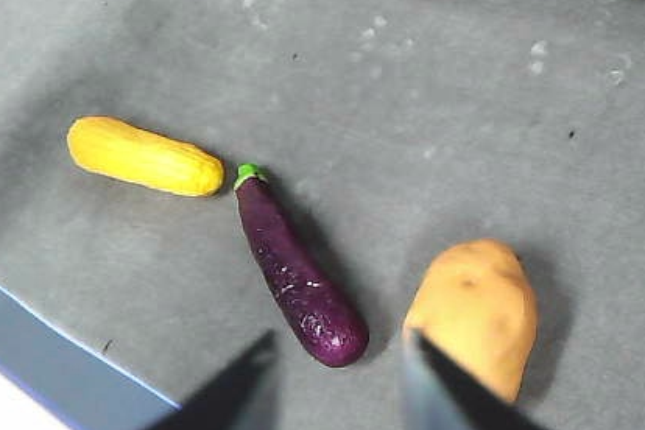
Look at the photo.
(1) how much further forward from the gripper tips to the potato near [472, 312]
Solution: 18.4 centimeters ahead.
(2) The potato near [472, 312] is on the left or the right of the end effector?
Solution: Right, as far as I can tell.
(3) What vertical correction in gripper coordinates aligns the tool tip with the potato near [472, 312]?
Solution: You'd move 9.6 centimeters down.
